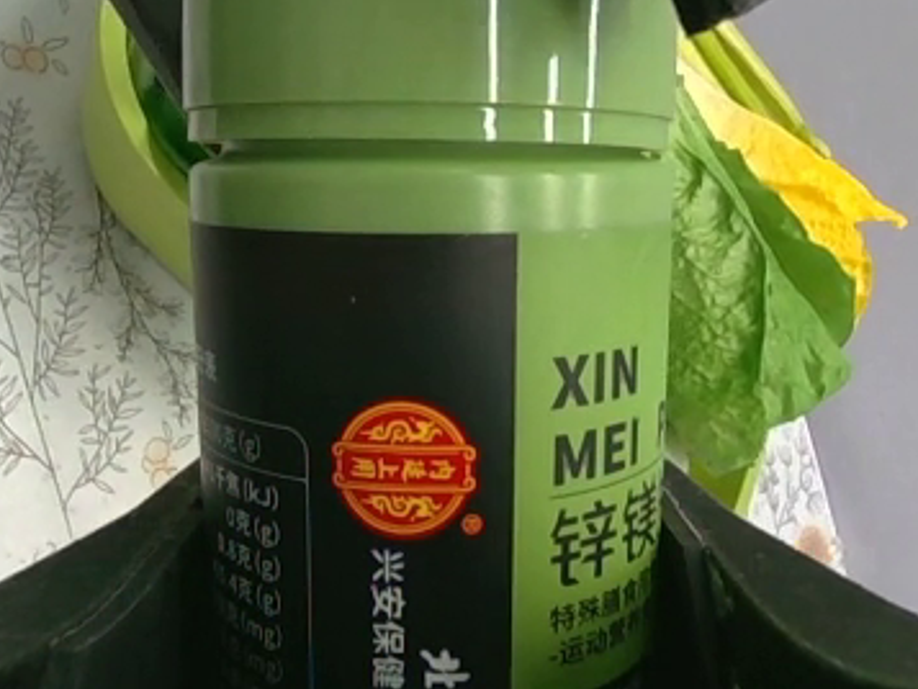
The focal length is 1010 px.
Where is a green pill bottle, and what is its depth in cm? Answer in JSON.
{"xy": [430, 96], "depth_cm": 8.1}
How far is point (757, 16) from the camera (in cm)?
68.6
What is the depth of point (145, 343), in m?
0.373
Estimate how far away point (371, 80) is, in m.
0.081
